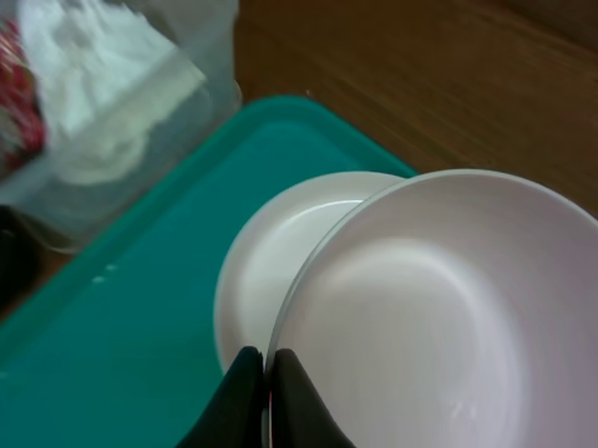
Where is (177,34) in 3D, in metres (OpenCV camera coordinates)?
(-0.099, -0.154, 0.319)

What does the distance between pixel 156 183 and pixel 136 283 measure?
7.4cm

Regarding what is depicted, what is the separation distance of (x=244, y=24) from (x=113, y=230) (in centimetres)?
22.8

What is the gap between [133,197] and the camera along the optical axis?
11.45 inches

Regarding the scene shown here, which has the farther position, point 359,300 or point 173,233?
point 173,233

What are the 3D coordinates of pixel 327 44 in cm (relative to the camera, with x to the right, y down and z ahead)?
(2.4, -16.0, 36.1)

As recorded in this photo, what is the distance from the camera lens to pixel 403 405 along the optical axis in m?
0.132

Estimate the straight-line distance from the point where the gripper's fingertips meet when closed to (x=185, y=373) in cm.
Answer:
18.0

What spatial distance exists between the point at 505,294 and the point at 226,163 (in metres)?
0.222

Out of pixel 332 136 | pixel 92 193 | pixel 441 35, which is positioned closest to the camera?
pixel 92 193

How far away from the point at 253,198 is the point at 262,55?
14.2cm

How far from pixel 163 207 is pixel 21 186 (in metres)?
0.105

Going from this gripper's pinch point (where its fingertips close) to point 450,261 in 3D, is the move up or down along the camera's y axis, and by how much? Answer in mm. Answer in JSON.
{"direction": "up", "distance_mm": 22}

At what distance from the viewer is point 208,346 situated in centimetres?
25.8

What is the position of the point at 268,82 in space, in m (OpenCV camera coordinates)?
(-0.027, -0.121, 0.344)

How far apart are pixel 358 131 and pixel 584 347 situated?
216 mm

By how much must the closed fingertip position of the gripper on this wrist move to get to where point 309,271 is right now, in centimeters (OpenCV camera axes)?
(1.1, -2.0, 3.1)

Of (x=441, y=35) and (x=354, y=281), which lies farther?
(x=441, y=35)

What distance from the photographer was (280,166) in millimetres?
310

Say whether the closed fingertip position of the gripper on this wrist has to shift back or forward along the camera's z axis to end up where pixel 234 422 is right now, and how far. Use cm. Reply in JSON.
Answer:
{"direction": "back", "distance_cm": 3.4}

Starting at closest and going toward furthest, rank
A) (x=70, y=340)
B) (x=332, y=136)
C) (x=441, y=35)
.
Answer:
(x=70, y=340)
(x=332, y=136)
(x=441, y=35)

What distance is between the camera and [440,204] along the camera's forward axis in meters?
0.129

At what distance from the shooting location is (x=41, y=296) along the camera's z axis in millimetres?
253

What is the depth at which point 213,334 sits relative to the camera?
0.858 feet

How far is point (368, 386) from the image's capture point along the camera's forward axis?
13.1 centimetres

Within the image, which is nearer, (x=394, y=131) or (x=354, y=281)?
(x=354, y=281)

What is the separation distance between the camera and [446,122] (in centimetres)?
33.5
